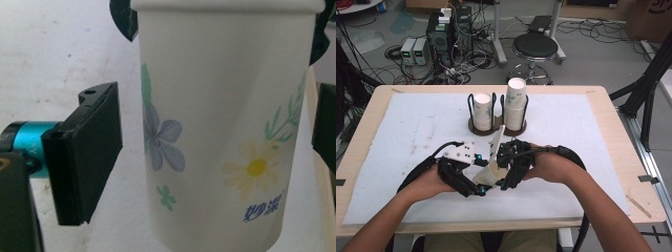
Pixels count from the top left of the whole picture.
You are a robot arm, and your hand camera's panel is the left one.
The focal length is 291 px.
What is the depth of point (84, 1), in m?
0.281
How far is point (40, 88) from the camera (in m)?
0.224
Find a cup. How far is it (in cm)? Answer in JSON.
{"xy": [223, 132], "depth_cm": 7.8}
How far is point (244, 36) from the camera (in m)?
0.068
